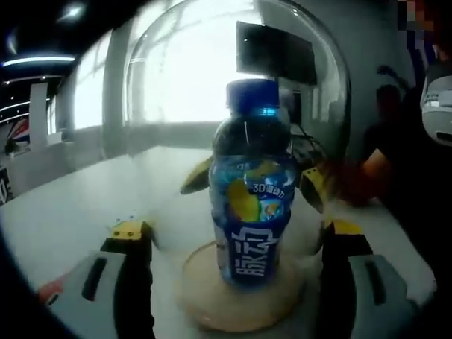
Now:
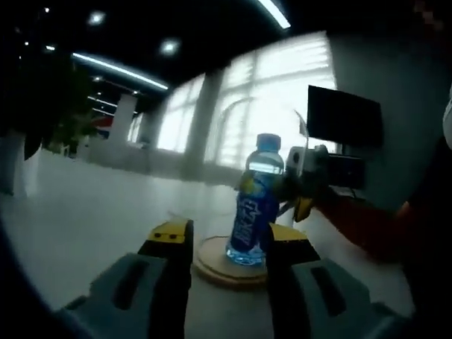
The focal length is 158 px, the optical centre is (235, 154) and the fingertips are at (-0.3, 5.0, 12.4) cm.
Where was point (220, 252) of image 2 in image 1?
[213, 279]
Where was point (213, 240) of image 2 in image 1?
[196, 258]
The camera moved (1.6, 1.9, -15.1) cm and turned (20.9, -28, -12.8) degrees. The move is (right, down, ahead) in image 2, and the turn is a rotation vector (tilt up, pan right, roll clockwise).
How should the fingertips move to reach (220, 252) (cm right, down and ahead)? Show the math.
In image 1: (213, 279)
Lens distortion: too large to triangulate
Estimated depth: about 23.5 cm
Right of the camera: about -2.5 cm
Down from the camera: about 17.0 cm
From the fingertips = (right, down, depth) - fingertips = (-2.5, 17.0, 23.5) - (-0.3, 5.0, 12.4) = (-2.2, 12.0, 11.1) cm
Would closing now pinch that exact spot? no
